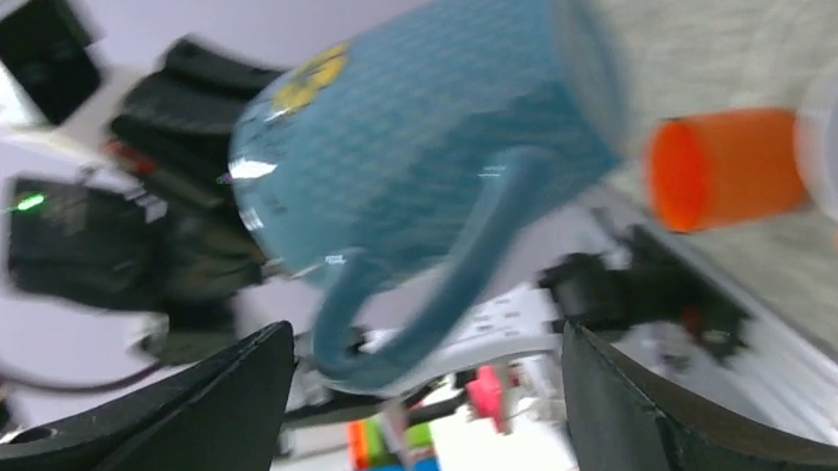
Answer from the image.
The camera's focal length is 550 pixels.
| remaining fingertip advance to the orange cup near 720,166 (centimeters) | 20.7 |
| the handle near 513,180 approach-axis distance ahead of gripper (centimeters) | 2.0 |
| left or right from the jaws to the handle near 513,180 | right |
| the orange cup near 720,166 left-right relation to gripper | right |
